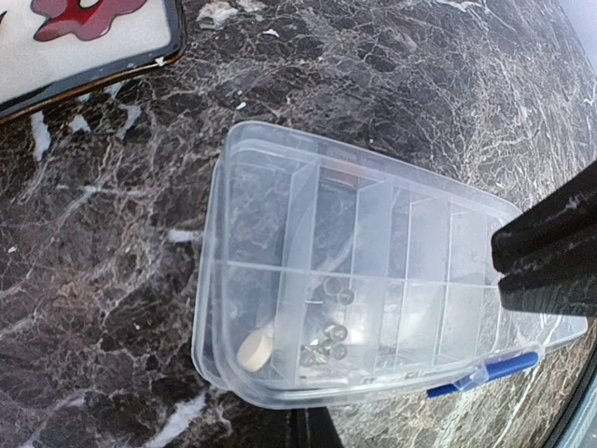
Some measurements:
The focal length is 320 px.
Checking: how far is point column 521, row 326 from my camera right now (cm)? Answer in a sentence.
The range from the camera to point column 521, row 326 is 15.0 centimeters.
Please determine how far apart point column 418, row 248 and point column 525, row 222 are. Measure in cm. Answer in a sentence.
The distance of point column 418, row 248 from point column 525, row 222 is about 6.3 centimeters.
From the camera, how far is point column 221, row 134 (cm)? Answer in a sentence.
In camera coordinates, point column 221, row 134 has a depth of 9.6 centimeters.
I'm checking: point column 91, row 172 further than 20 centimeters from the camera?
No.
Point column 525, row 222 — depth (cm)? Tell me briefly.
Point column 525, row 222 is at a depth of 5.8 centimeters.
quick check: point column 418, row 248 or point column 212, row 184 closer to cam? Answer in a sentence.
Looking at point column 418, row 248 and point column 212, row 184, the camera sits closer to point column 212, row 184.
